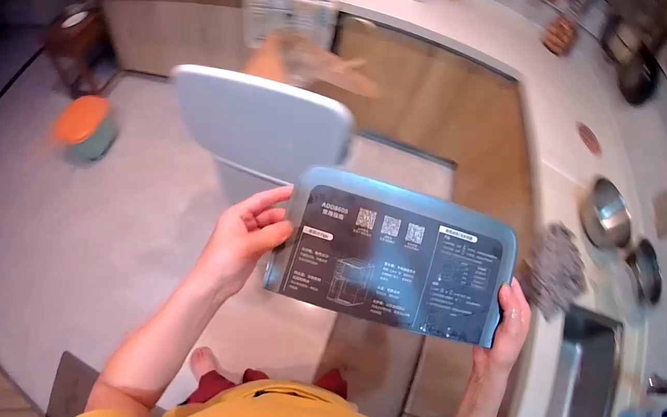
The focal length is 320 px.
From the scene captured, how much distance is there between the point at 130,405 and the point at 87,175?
144.8 cm

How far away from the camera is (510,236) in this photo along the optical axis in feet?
1.08

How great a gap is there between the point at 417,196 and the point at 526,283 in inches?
22.17

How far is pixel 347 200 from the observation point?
12.96 inches

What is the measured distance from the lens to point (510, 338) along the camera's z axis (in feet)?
0.94

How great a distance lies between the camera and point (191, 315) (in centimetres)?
28.4

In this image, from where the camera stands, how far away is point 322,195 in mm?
330

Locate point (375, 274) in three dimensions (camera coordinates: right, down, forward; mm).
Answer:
(43, 66, 318)

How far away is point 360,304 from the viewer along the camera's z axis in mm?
311

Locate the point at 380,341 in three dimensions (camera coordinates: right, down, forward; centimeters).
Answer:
(22.1, 59.1, 133.1)

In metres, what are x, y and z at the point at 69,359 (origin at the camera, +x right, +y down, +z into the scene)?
(-1.089, 0.659, 0.881)

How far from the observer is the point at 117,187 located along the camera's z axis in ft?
4.16

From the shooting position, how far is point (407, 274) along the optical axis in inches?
12.61

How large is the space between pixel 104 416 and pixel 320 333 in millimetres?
1173

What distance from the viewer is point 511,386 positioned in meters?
0.56

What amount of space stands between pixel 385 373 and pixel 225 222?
1234mm
